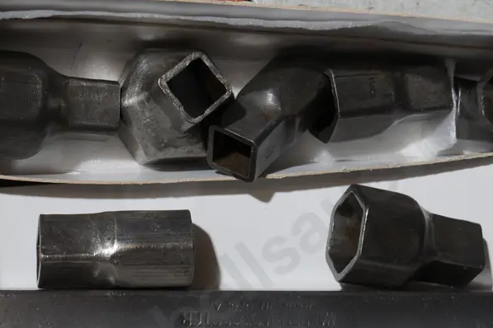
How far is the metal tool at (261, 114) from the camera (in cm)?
55.4
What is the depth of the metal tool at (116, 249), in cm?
51.5
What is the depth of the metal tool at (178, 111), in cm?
55.3
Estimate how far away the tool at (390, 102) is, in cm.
55.6
